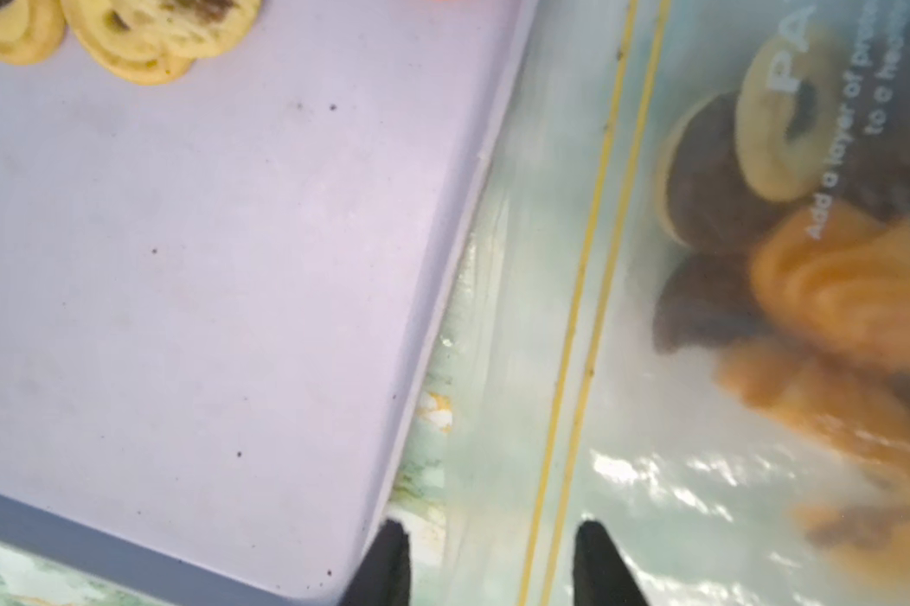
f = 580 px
**Question:** Give the sideways, vertical and forward/back distances from the fingertips to the ziploc bag near (797, 147). [meters] Answer in a sentence.
**Answer:** Using the gripper's own axes, the move from the fingertips to the ziploc bag near (797, 147) is 0.064 m right, 0.049 m up and 0.049 m forward.

**Question:** How far forward must the end effector still travel before its fingertips draw level with the tray near (59, 303) in meters? Answer in a sentence.
**Answer:** The approach-axis offset between the TCP and the tray near (59, 303) is 0.080 m.

**Question:** The tray near (59, 303) sideways from the fingers: how far in meters? Answer in a sentence.
**Answer:** Measured left/right from the fingertips, the tray near (59, 303) sits 0.125 m left.

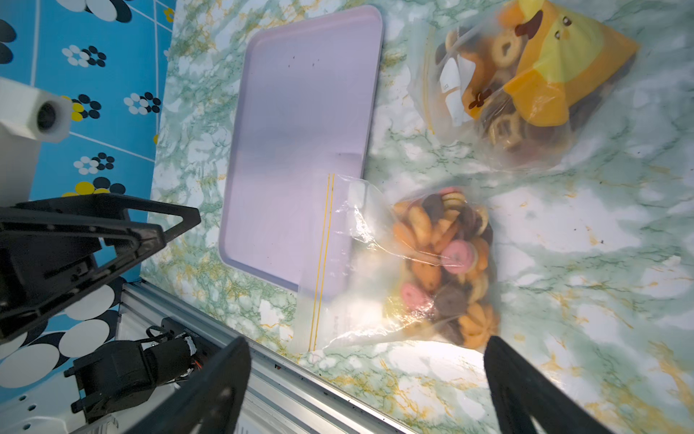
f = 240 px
**Question:** Give the sideways, vertical and forward/back distances from the fingertips to the lilac tray near (302, 124). [meters] Answer in a sentence.
**Answer:** Using the gripper's own axes, the move from the fingertips to the lilac tray near (302, 124) is 0.092 m left, 0.036 m up and 0.324 m forward.

**Question:** How far forward must the end effector still travel before its fingertips draw level with the ziploc bag near (398, 267) in meters? Answer in a sentence.
**Answer:** The approach-axis offset between the TCP and the ziploc bag near (398, 267) is 0.168 m.

**Question:** The ziploc bag near (398, 267) sideways from the fingers: how far in meters? Answer in a sentence.
**Answer:** Measured left/right from the fingertips, the ziploc bag near (398, 267) sits 0.044 m right.

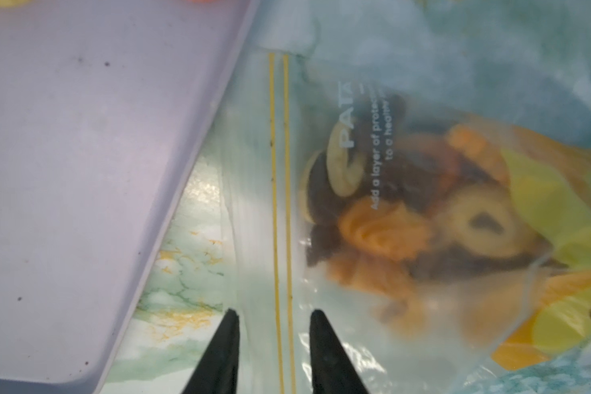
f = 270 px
**Question:** Give the sideways, vertical and forward/back distances from the fingertips to the ziploc bag near (360, 185). [meters] Answer in a sentence.
**Answer:** Using the gripper's own axes, the move from the fingertips to the ziploc bag near (360, 185) is 0.039 m right, 0.032 m up and 0.038 m forward.

**Question:** How far forward must the end effector still travel before its fingertips draw level with the tray near (39, 114) in meters? Answer in a sentence.
**Answer:** The approach-axis offset between the TCP and the tray near (39, 114) is 0.034 m.

**Question:** The tray near (39, 114) sideways from the fingers: how far in meters? Answer in a sentence.
**Answer:** Measured left/right from the fingertips, the tray near (39, 114) sits 0.085 m left.

